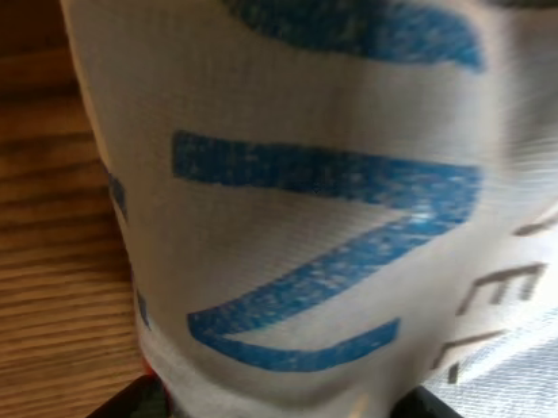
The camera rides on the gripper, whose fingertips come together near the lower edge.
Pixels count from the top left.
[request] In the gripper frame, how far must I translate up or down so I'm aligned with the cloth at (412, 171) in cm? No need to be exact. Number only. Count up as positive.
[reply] +5
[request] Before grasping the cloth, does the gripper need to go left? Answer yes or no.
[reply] no
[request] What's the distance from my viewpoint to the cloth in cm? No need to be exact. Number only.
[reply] 9
